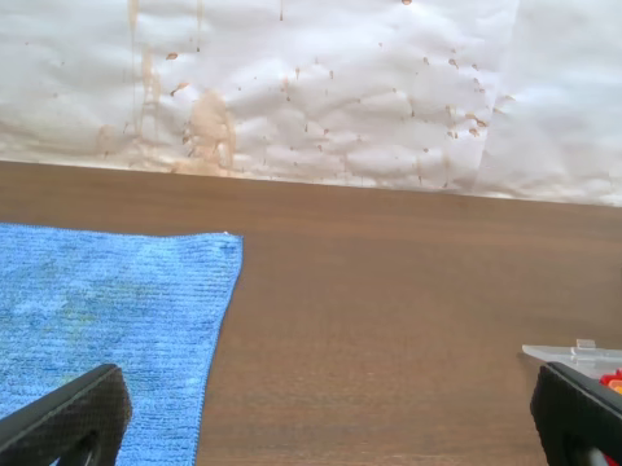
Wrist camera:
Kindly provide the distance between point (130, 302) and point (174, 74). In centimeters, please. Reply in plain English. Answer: In the real scene, point (130, 302) and point (174, 74) are separated by 32.7 centimeters, point to point.
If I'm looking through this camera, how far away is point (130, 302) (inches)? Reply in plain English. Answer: In this image, the depth of point (130, 302) is roughly 14.3 inches.
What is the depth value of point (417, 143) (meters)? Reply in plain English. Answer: From where the picture was taken, point (417, 143) is about 0.600 meters away.
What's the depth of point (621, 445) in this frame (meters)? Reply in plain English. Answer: Point (621, 445) appears at a camera distance of 0.064 meters.
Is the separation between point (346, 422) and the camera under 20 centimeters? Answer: No.
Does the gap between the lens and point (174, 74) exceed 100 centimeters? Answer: No.
